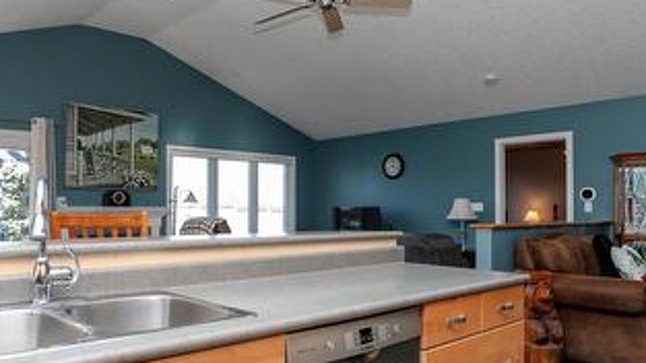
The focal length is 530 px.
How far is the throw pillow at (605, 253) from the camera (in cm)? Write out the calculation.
Opposite edges: (599, 234), (609, 276)
Real size ≈ 38.4 cm
Size in the image = √((609 - 599)² + (276 - 234)²) = 43 px
Depth = focal length · real size / size in the image = 530 · 38.4 / 43 = 473.3 cm
